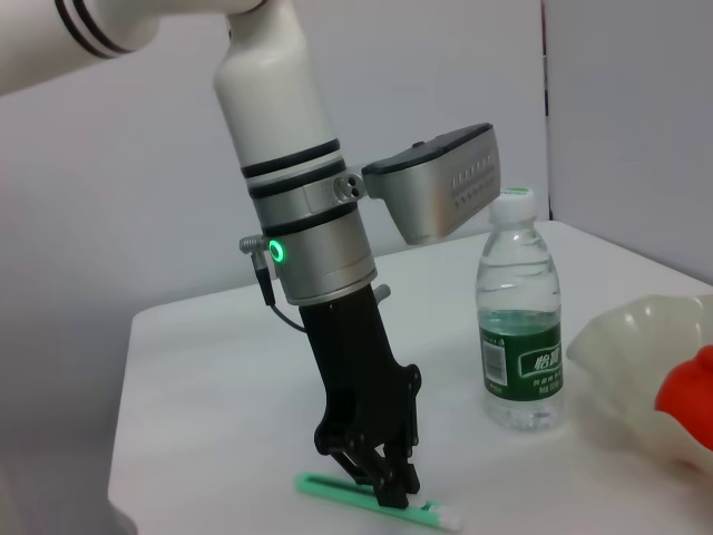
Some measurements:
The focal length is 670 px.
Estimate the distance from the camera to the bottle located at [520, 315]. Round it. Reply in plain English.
That's 47 cm.
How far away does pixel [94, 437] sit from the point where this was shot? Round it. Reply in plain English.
Approximately 93 cm.
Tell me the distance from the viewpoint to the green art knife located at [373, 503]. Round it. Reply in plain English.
45 cm from the camera.
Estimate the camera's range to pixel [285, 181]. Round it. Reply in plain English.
The camera is 36 cm from pixel [285, 181].
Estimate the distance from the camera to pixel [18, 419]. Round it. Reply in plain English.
I'd estimate 89 cm.
